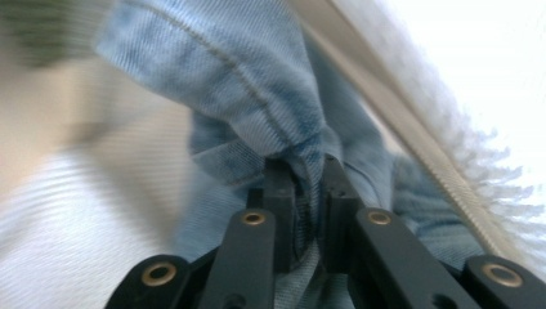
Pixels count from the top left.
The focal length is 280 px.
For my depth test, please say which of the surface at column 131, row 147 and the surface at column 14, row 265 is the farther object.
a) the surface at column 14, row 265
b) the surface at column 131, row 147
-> b)
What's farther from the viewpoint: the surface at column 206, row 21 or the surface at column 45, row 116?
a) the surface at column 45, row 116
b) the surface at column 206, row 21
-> a)
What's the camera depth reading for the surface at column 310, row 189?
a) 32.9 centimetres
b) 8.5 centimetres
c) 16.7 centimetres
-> b)
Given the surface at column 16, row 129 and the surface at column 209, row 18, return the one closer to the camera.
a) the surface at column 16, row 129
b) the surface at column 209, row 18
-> b)
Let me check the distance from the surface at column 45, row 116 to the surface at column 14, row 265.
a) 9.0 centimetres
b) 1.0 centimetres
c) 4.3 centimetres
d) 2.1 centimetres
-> a)
